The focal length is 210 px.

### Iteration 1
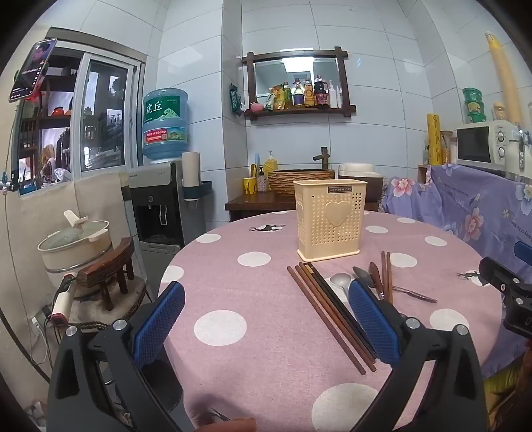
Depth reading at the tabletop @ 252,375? 16.4 centimetres.
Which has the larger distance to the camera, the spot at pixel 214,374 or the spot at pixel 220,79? The spot at pixel 220,79.

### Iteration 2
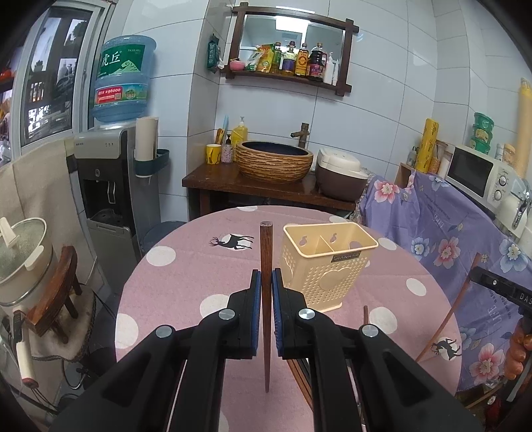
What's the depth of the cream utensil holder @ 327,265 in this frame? 26.4 centimetres.
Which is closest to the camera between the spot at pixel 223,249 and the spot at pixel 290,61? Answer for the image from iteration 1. The spot at pixel 223,249.
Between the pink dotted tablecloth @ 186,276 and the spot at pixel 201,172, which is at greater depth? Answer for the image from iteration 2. The spot at pixel 201,172.
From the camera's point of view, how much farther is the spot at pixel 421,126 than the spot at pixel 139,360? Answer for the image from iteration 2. 97.1 centimetres.
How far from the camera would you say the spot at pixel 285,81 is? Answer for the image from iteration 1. 115.6 centimetres.
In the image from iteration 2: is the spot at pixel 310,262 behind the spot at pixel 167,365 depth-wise Yes.
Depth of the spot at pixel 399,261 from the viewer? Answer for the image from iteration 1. 35.4 centimetres.
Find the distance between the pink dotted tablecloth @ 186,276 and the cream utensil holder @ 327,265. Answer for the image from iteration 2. 27.3 centimetres.
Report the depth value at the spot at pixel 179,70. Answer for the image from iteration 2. 64.6 centimetres.
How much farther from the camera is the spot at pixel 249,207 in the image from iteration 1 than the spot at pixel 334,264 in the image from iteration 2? 77.7 centimetres.
